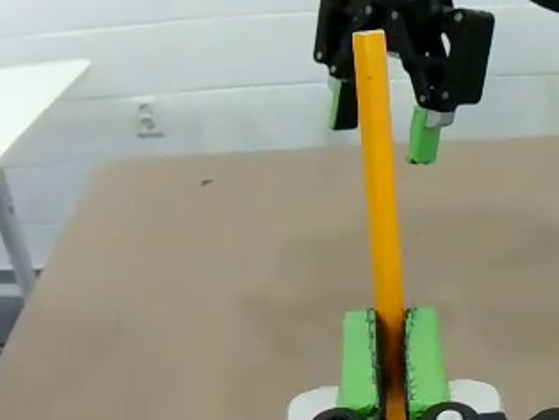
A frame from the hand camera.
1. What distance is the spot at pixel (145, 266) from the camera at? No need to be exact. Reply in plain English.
Approximately 58 centimetres.
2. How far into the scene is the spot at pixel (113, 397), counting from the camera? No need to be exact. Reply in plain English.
Close to 45 centimetres.
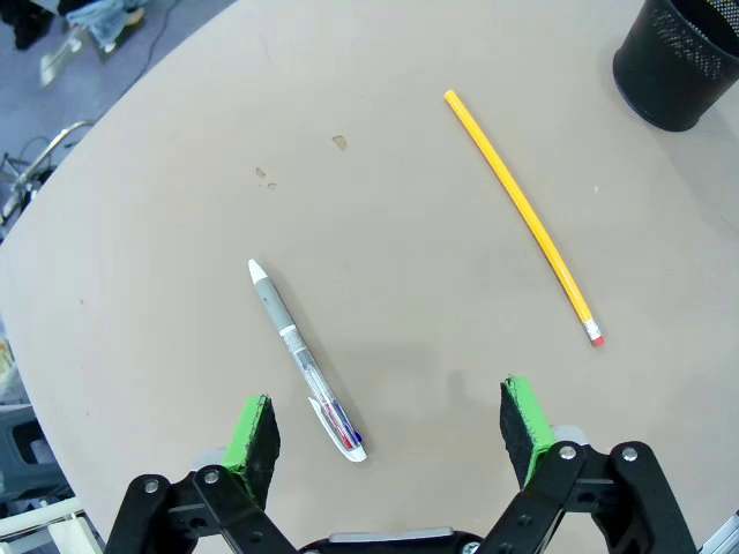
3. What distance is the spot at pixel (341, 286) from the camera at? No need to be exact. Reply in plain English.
Approximately 26 centimetres.
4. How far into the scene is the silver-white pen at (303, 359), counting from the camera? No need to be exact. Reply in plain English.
Close to 25 centimetres.
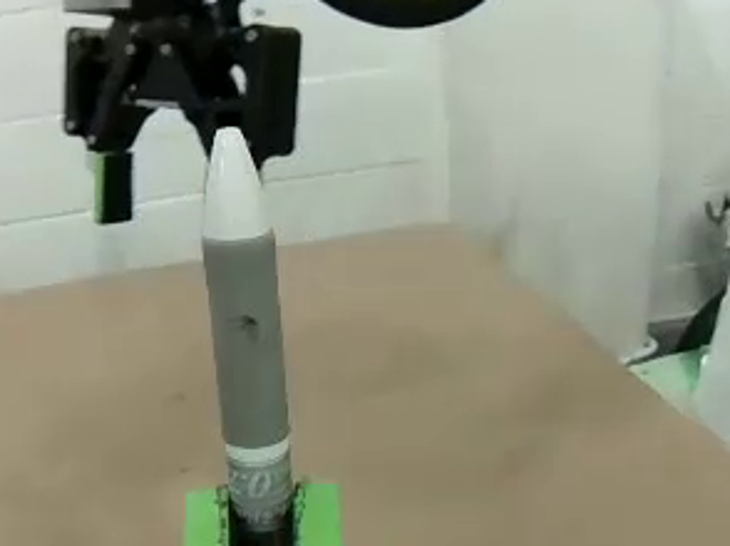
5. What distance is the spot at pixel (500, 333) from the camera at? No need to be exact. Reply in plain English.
Approximately 63 centimetres.
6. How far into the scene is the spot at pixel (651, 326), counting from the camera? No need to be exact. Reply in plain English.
Close to 211 centimetres.
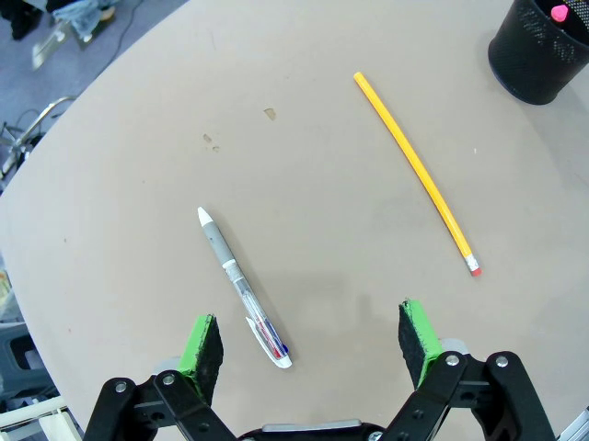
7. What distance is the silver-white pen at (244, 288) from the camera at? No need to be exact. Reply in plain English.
Approximately 25 centimetres.
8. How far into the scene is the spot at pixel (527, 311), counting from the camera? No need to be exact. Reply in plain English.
Close to 22 centimetres.
